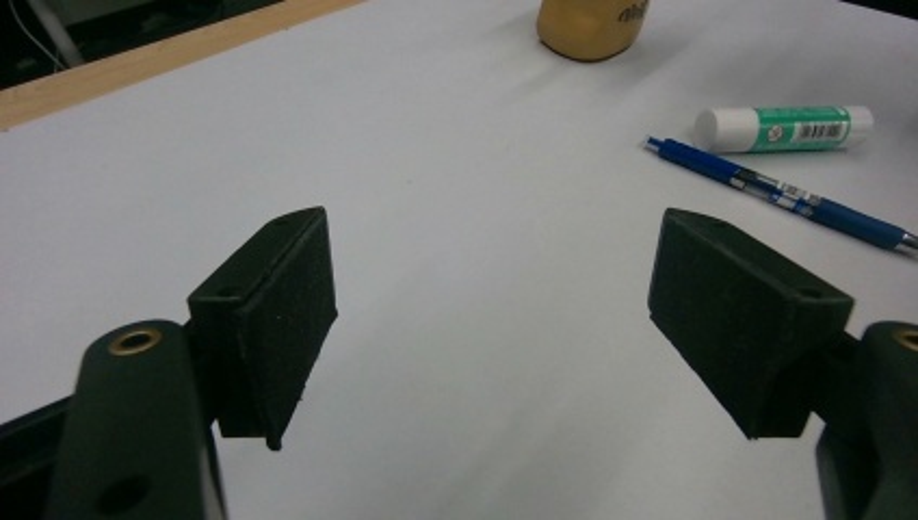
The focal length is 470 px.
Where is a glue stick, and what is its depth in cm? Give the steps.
Pixel: (784, 126)
Opposite edges: (693, 132), (871, 126)
Span in pixels = sqrt((871 - 693)^2 + (132 - 126)^2) = 178 px
True span: about 10.0 cm
Depth = focal length * true span / span in pixels = 470 * 10.0 / 178 = 26.4 cm
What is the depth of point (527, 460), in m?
0.165
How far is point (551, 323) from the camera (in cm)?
20.3
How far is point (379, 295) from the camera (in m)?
0.211
